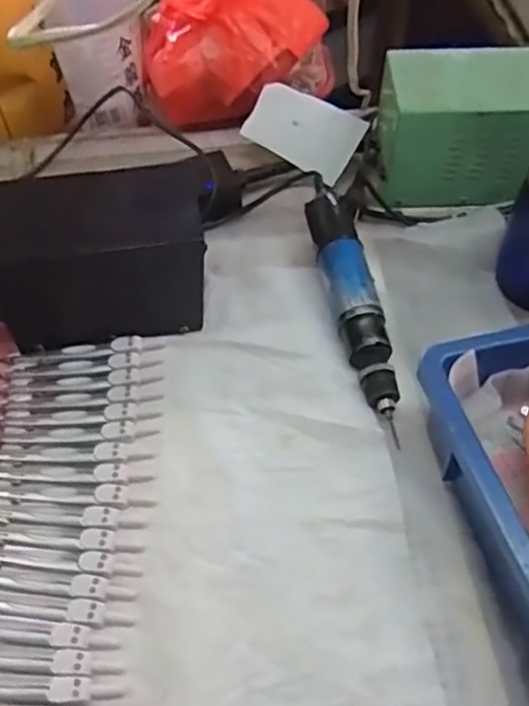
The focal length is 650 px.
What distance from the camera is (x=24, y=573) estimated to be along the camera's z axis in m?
0.415

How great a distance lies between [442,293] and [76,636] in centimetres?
39.8

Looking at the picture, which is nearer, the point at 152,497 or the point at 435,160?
the point at 152,497

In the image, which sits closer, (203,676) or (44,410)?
(203,676)

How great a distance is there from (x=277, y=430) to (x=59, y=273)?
19.3cm

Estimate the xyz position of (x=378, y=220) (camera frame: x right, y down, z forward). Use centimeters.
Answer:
(10.7, -12.3, 61.7)

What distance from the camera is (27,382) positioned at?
0.511m

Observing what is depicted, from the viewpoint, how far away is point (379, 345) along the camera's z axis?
49.4 centimetres

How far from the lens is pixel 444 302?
0.570 m

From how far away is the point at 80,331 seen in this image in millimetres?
524

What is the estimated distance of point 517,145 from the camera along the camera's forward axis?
59.3cm

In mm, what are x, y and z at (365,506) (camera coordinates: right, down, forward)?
(68, 105, 434)

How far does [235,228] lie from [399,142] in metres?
0.161

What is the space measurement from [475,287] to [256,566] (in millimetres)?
315

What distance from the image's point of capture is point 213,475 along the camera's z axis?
0.459 m

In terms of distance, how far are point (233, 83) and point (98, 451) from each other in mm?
402

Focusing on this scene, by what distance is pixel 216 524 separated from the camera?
0.433 metres

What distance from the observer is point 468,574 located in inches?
16.19

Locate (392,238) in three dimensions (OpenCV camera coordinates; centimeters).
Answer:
(11.3, -10.1, 58.4)

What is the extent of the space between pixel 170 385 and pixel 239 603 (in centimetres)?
18.2

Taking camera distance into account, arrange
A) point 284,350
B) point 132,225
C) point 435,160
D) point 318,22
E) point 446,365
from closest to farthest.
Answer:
point 446,365 → point 132,225 → point 284,350 → point 435,160 → point 318,22

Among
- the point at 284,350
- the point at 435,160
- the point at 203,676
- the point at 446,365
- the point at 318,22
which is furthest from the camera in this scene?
the point at 318,22

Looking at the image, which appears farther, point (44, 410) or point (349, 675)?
point (44, 410)
